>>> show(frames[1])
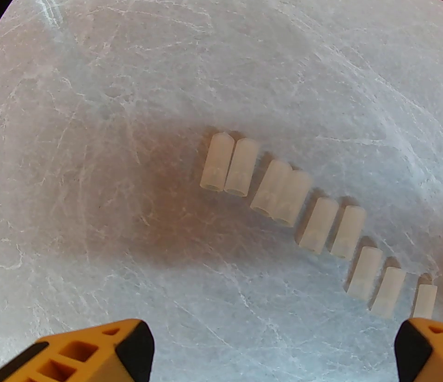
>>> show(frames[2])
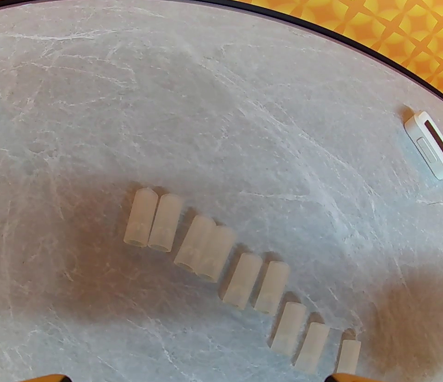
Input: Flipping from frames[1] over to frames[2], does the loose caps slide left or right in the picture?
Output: Left.
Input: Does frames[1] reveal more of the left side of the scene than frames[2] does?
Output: Yes.
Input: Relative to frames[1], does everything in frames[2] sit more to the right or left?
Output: Left.
